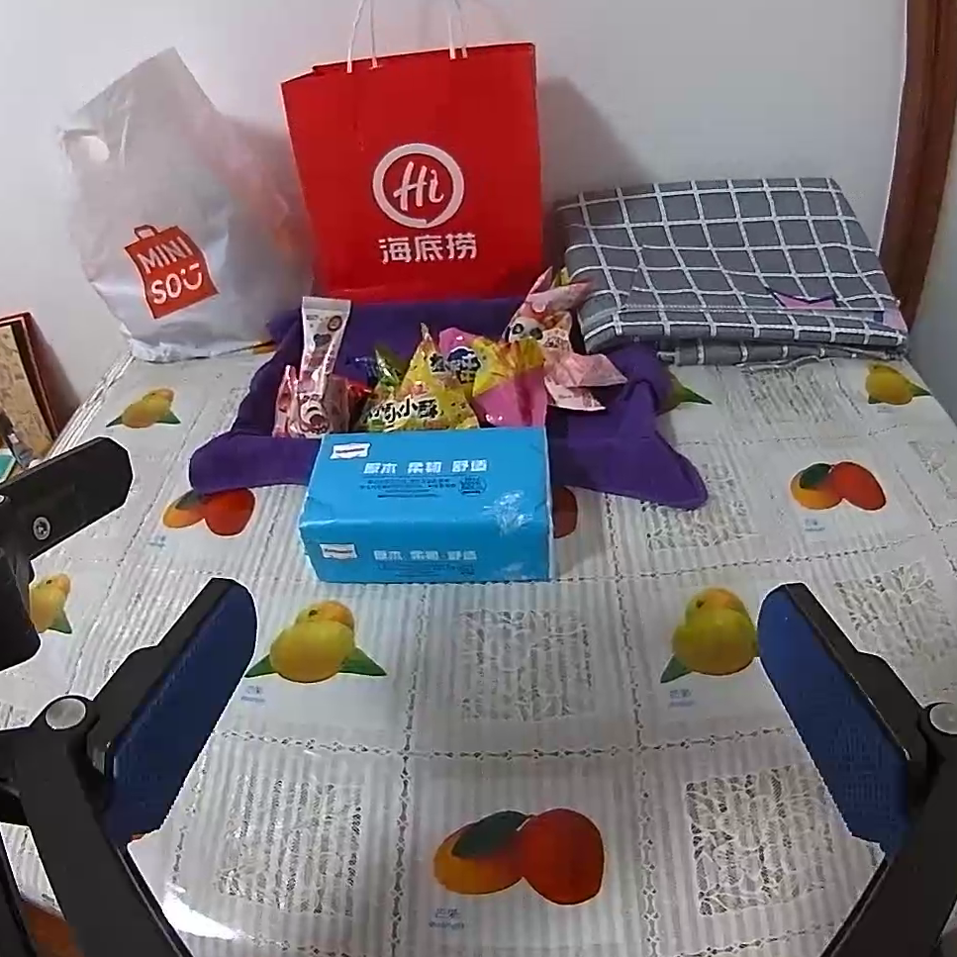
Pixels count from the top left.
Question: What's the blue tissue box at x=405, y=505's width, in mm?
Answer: The real-world width of the blue tissue box at x=405, y=505 is close to 99 mm.

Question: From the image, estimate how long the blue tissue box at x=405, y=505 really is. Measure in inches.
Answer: The longest visible dimension of the blue tissue box at x=405, y=505 is 6.0 in.

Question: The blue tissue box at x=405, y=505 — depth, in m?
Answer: Looking through the camera, the blue tissue box at x=405, y=505 is about 0.359 m away.

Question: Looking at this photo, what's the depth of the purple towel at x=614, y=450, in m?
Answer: From the viewpoint of this photo, the purple towel at x=614, y=450 is 0.423 m away.

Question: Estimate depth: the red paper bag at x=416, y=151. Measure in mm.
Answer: From where the picture was taken, the red paper bag at x=416, y=151 is about 508 mm away.

